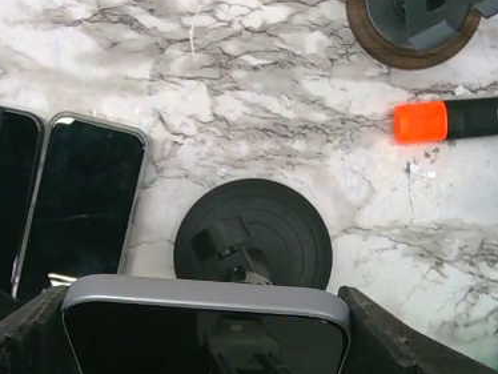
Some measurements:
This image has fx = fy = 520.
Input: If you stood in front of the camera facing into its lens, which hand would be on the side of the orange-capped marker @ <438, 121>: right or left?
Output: left
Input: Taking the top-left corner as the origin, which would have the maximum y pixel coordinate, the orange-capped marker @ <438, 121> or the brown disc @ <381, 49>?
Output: the orange-capped marker
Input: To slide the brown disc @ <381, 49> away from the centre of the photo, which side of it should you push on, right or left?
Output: left
